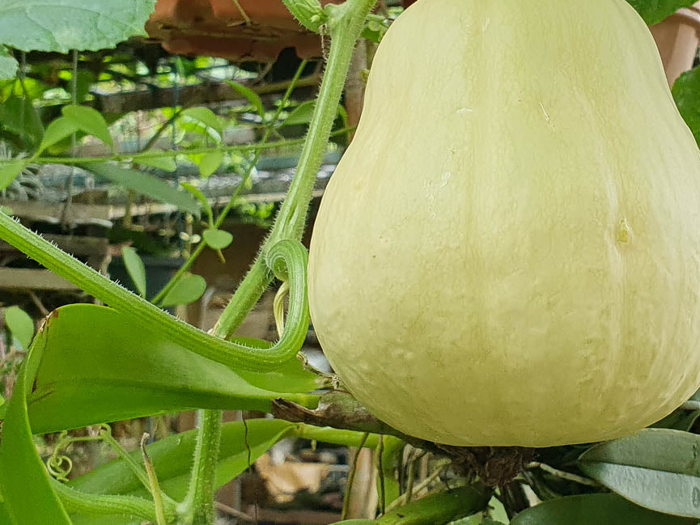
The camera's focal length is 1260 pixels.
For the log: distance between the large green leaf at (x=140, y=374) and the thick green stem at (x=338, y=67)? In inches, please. ~6.1 in.
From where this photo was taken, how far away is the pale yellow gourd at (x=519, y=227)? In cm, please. ~42.6 cm.
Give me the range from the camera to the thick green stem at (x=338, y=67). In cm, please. ~54.6 cm.
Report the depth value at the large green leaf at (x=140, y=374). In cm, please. ~48.2 cm.
